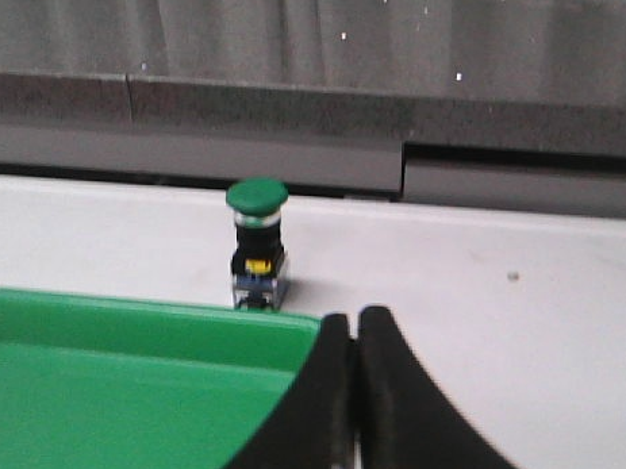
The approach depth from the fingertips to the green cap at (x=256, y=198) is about 27.2 cm.
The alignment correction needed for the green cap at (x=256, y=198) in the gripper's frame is 6.2 cm to the left and 8.0 cm down.
